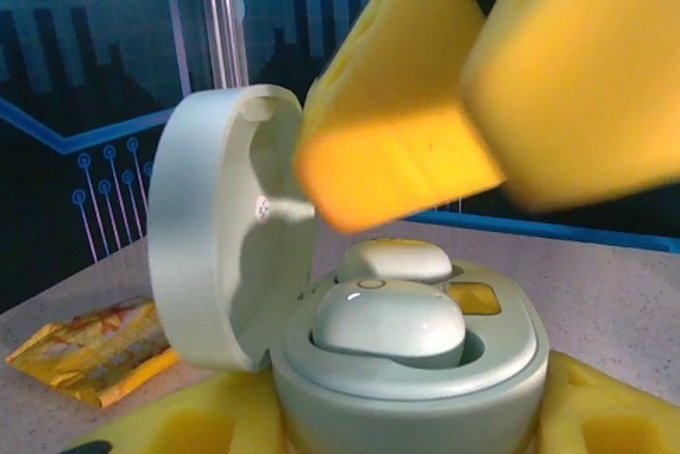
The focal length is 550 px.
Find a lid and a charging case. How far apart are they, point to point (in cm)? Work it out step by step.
Lid: at (203, 291), depth ~ 5.8 cm
Charging case: at (398, 433), depth ~ 6.0 cm
Gap in the image plane ~ 2.7 cm
Depth gap = 6.0 - 5.8 = 0.2 cm
Total distance = sqrt(gap in the image plane**2 + depth gap**2) = sqrt(2.7**2 + 0.2**2) = 2.7 cm
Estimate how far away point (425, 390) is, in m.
0.060
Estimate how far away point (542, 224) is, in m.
0.756
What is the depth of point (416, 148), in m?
0.100
